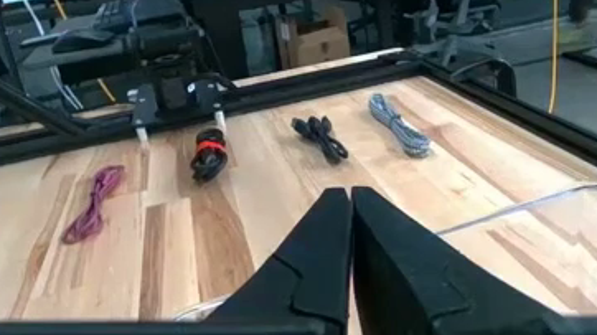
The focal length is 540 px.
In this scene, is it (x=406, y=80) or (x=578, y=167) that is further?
(x=406, y=80)

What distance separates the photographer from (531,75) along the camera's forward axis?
3050 mm

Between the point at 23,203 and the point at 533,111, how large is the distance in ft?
1.843

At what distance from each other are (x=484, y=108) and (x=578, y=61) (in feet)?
9.877

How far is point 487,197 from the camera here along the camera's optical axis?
0.461 m

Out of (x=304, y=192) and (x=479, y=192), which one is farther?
(x=304, y=192)

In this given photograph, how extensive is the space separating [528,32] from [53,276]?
3799 mm

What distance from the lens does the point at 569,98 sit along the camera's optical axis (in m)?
2.734

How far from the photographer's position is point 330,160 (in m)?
0.569

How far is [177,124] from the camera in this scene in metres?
0.726

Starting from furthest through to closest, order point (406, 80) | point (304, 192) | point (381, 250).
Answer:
1. point (406, 80)
2. point (304, 192)
3. point (381, 250)

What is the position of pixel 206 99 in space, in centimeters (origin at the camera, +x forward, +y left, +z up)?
(72.7, 12.5, 9.4)

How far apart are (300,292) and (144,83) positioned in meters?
0.728

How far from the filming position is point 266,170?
0.570m

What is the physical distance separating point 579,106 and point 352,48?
135.8 cm

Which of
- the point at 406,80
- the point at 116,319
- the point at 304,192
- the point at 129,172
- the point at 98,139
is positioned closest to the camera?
the point at 116,319

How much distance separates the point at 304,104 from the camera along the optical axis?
74.0 centimetres

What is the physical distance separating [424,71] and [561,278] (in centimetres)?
47.3

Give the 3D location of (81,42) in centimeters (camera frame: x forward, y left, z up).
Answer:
(101.5, 42.1, 24.4)

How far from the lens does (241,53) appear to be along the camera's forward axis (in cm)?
110.2

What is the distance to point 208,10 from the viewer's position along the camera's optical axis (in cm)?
104.7

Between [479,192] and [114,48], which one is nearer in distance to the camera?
[479,192]

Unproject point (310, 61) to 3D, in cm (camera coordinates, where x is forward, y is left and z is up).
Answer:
(332.7, -7.9, 67.1)
